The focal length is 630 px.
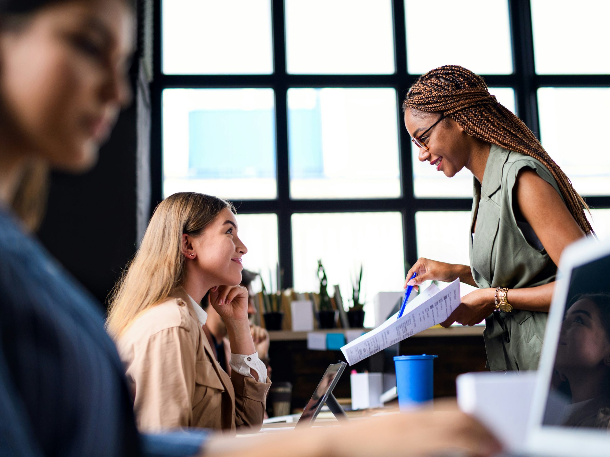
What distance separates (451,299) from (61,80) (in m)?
1.28

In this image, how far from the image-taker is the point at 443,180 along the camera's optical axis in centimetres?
475

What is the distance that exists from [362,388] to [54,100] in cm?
239

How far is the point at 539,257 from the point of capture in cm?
163

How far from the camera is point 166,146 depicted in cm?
461

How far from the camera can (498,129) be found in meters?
1.83

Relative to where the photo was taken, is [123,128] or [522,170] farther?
[123,128]

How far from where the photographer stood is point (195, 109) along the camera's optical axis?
4714mm

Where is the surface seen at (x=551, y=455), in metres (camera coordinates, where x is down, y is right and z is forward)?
(0.22, 0.24, 0.61)

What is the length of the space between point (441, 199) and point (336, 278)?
0.99 m

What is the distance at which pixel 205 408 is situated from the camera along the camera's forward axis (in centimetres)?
163

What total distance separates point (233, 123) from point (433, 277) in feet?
9.79

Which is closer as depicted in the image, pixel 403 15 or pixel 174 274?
pixel 174 274

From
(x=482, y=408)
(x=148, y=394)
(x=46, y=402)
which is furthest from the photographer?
(x=148, y=394)

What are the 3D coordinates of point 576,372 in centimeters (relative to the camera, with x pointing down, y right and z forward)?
(19, 36, 83)

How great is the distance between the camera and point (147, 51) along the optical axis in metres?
4.24

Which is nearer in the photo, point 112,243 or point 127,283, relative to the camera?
point 127,283

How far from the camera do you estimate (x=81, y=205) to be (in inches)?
140

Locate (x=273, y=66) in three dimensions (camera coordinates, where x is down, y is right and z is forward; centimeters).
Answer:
(-123, -24, 478)

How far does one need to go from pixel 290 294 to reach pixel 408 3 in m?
2.69

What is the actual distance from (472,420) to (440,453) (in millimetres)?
57

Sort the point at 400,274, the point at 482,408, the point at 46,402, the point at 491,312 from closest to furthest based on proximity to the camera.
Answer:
the point at 46,402 < the point at 482,408 < the point at 491,312 < the point at 400,274

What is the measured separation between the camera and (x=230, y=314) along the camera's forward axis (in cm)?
220
